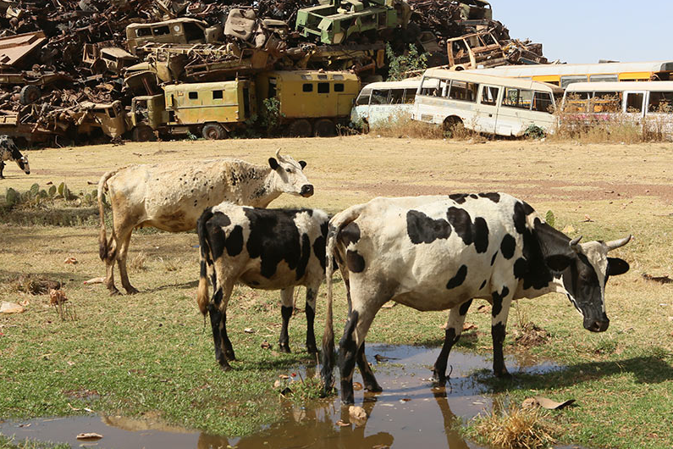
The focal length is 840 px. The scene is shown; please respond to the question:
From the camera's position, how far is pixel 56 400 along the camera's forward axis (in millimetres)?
7812

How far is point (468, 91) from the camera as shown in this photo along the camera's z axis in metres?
32.9

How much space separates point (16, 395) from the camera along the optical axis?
310 inches

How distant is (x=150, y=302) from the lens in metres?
11.6

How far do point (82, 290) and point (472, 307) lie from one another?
563cm

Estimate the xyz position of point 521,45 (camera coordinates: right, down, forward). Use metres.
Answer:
(9.83, -9.50, 44.17)

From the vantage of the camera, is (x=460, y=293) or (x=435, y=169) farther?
(x=435, y=169)

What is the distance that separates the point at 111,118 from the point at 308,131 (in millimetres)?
8659

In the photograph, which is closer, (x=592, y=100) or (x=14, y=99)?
(x=592, y=100)

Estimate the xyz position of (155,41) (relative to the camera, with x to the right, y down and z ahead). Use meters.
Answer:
(-8.98, -9.08, 41.58)

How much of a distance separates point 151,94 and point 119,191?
2663cm

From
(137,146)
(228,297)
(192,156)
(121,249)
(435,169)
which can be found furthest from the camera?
(137,146)

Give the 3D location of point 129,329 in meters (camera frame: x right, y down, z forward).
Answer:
(-2.50, 1.26, 10.22)

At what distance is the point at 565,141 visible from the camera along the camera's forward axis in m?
29.4

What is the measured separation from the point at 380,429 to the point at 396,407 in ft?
1.80

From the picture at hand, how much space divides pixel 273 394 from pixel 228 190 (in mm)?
5024

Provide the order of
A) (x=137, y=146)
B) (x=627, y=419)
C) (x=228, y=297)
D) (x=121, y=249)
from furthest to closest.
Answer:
1. (x=137, y=146)
2. (x=121, y=249)
3. (x=228, y=297)
4. (x=627, y=419)

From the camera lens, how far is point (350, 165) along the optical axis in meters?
26.2

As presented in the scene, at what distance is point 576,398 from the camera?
7.65m

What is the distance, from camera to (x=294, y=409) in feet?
25.4

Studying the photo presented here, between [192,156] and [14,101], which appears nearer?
[192,156]

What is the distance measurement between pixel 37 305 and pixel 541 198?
38.0 ft

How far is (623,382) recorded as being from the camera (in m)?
8.00
